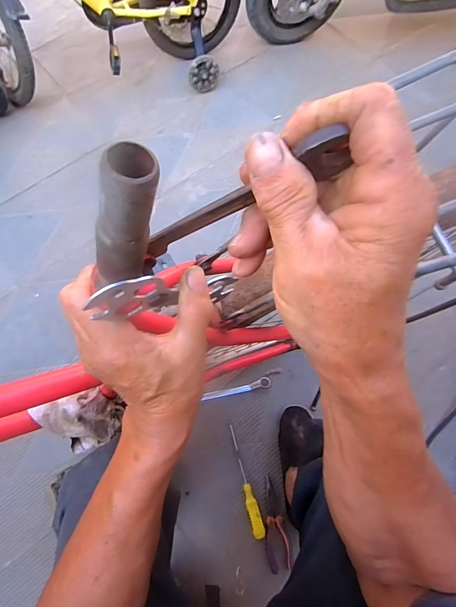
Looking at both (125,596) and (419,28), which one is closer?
(125,596)

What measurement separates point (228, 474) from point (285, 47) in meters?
1.484

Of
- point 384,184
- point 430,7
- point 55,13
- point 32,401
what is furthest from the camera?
point 55,13

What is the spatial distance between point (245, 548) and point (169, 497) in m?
0.436

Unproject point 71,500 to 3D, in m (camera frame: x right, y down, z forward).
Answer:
(-0.166, 0.210, 0.343)

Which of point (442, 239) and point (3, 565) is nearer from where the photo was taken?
point (442, 239)

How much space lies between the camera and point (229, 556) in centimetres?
70.2

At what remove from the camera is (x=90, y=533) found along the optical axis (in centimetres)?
25.6

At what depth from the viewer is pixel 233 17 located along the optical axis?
48.00 inches

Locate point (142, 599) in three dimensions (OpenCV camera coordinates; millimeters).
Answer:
(-70, 243, 264)

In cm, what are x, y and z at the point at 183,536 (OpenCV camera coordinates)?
(-9.8, 50.2, 70.7)

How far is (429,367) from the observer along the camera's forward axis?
92.6cm

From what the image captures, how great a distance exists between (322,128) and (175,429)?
8.11 inches

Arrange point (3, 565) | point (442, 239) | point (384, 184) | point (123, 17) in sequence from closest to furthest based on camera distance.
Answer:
1. point (384, 184)
2. point (442, 239)
3. point (3, 565)
4. point (123, 17)

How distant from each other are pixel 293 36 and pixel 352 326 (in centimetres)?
149.9

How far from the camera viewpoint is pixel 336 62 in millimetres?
1398

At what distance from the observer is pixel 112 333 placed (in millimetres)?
211

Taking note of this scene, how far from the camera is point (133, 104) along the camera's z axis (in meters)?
1.221

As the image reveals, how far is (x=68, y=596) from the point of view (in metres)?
0.244

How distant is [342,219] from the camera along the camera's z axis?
0.146 m

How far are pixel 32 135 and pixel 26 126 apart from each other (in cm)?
5.2

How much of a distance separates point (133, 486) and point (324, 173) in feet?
0.790

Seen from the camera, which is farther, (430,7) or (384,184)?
(430,7)
